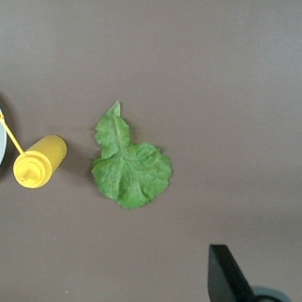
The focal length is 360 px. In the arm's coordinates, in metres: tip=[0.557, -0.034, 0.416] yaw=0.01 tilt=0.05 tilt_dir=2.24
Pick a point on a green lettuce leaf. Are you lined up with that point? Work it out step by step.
Green lettuce leaf: at (130, 167)
Going straight down, the gripper lands at: (129, 141)
Error right in the image ≈ 0.001 m
Error up in the image ≈ -0.041 m
Image right, in the arm's axes = (cos(yaw), sin(yaw)) = (cos(0.01), sin(0.01)) = (1.000, 0.010)
Image up, in the arm's axes = (-sin(yaw), cos(yaw)) = (-0.010, 1.000)
Move = error right × image right + error up × image up = 0.001 × (1.000, 0.010) + (-0.041) × (-0.010, 1.000) = (0.001, -0.041) m
Goal = tip + move = (0.557, -0.034) + (0.001, -0.041) = (0.558, -0.075) m
Length of the move = √(0.001² + (-0.041)²) = 0.041 m
Lined up (within 0.02 m)? 0.041 ≥ 0.02, so no
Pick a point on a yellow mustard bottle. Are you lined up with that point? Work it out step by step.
Yellow mustard bottle: at (39, 162)
Going straight down, the gripper lands at: (129, 141)
Error right in the image ≈ -0.103 m
Error up in the image ≈ -0.007 m
Image right, in the arm's axes = (cos(yaw), sin(yaw)) = (cos(0.01), sin(0.01)) = (1.000, 0.010)
Image up, in the arm's axes = (-sin(yaw), cos(yaw)) = (-0.010, 1.000)
Move = error right × image right + error up × image up = -0.103 × (1.000, 0.010) + (-0.007) × (-0.010, 1.000) = (-0.103, -0.008) m
Goal = tip + move = (0.557, -0.034) + (-0.103, -0.008) = (0.454, -0.042) m
Length of the move = √((-0.103)² + (-0.008)²) = 0.103 m
Lined up (within 0.02 m)? 0.103 ≥ 0.02, so no
